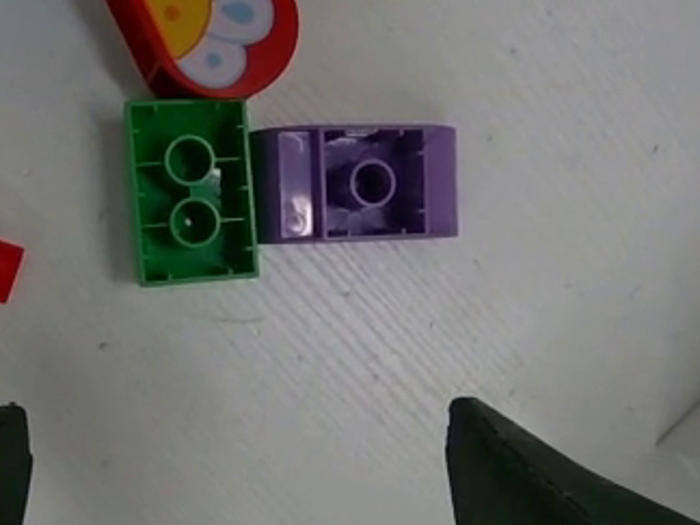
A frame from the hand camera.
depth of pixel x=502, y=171 Approx. 0.275 m.
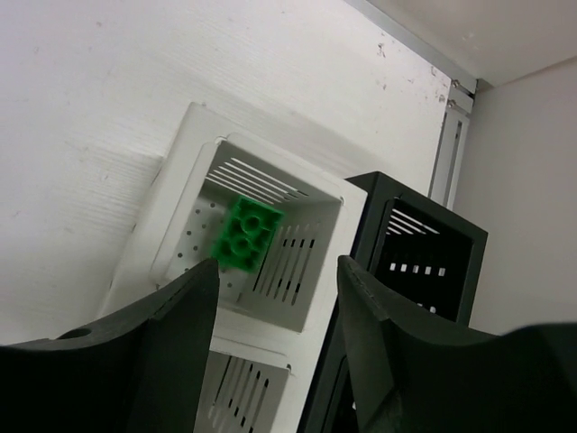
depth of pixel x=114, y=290 Approx. 0.148 m.
